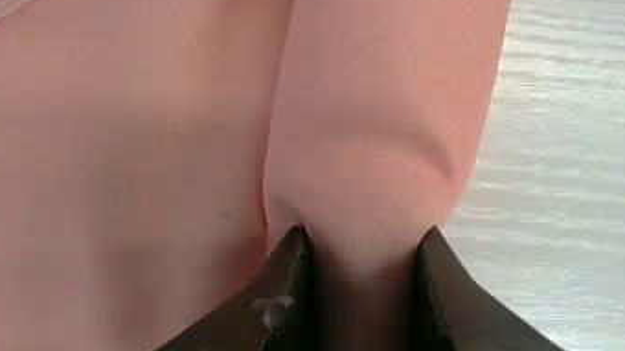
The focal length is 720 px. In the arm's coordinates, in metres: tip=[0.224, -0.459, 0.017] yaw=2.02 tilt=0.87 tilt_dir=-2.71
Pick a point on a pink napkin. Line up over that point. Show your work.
Pink napkin: pixel (254, 48)
Going straight down, the gripper lands at: (360, 242)
Error right in the picture ≈ -0.023 m
Error up in the picture ≈ 0.041 m
Picture right, in the arm's axes = (cos(yaw), sin(yaw)) = (cos(2.02), sin(2.02)) = (-0.434, 0.901)
Picture up, in the arm's axes = (-sin(yaw), cos(yaw)) = (-0.901, -0.434)
Move = error right · picture right + error up · picture up = -0.023 · (-0.434, 0.901) + 0.041 · (-0.901, -0.434) = (-0.027, -0.039) m
Target = tip + move = (0.224, -0.459) + (-0.027, -0.039) = (0.197, -0.498) m
Distance to move = √((-0.027)² + (-0.039)²) = 0.047 m
Lined up before the move (within 0.02 m)? 0.047 ≥ 0.02, so no
